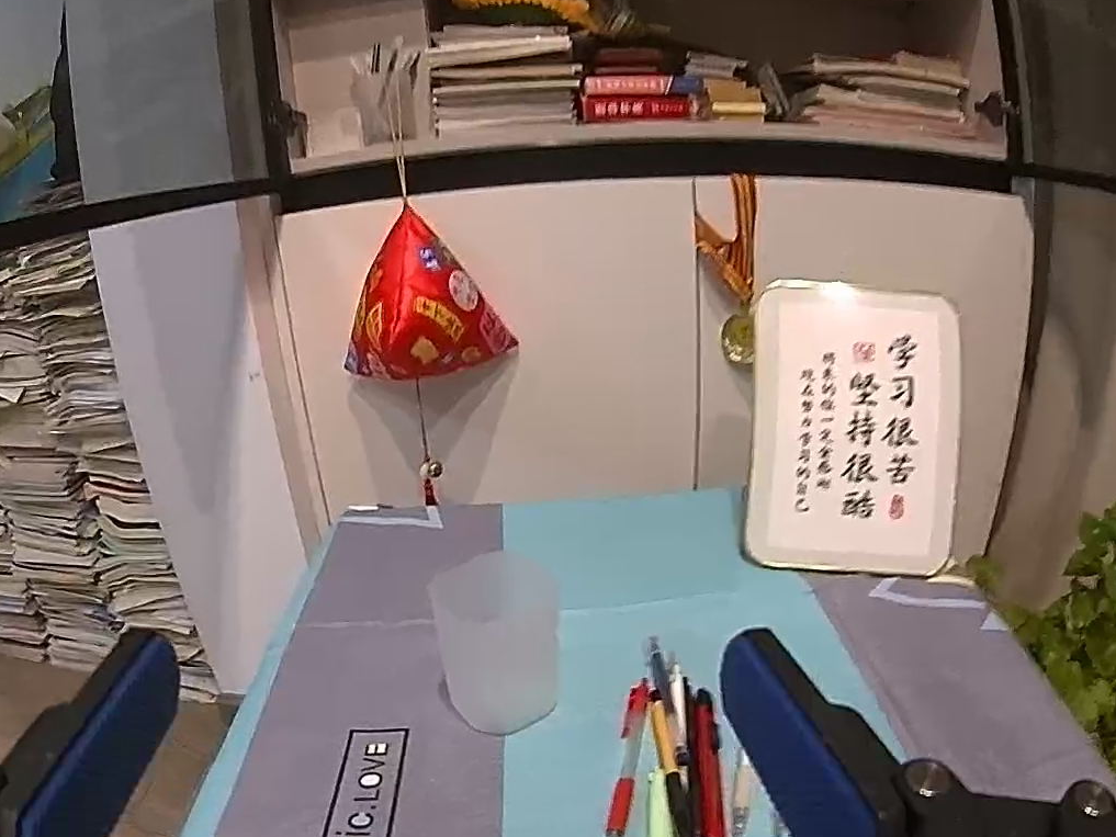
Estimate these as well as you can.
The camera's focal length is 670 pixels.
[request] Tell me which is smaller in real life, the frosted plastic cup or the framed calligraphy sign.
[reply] frosted plastic cup
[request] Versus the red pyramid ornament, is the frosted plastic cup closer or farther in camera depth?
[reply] closer
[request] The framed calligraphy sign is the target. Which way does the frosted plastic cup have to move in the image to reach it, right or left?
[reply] right
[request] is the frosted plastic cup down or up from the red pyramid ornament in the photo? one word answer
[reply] down
